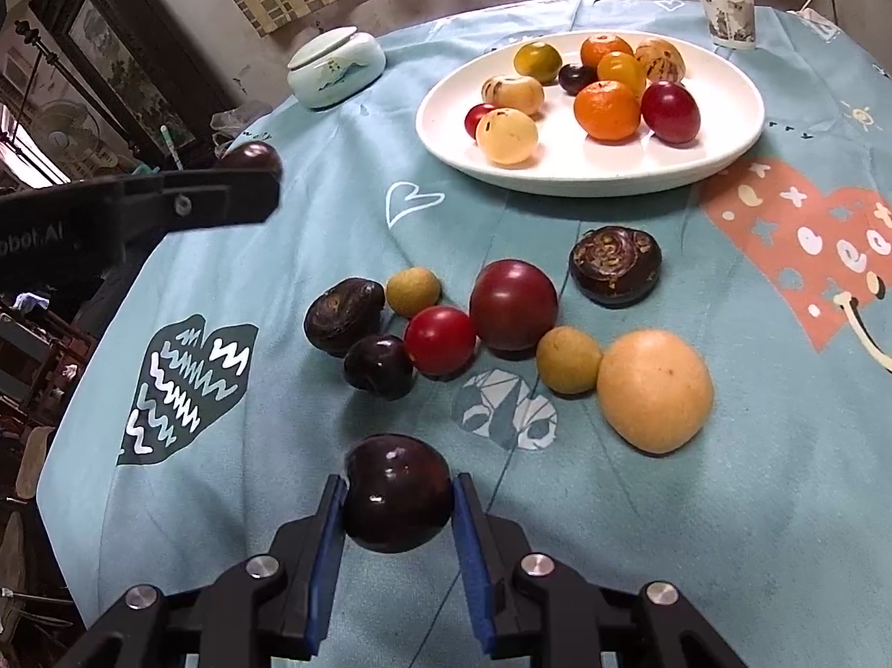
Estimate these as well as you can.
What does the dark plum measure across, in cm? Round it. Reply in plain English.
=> My estimate is 3 cm.
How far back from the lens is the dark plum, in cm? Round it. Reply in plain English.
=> Maybe 11 cm.
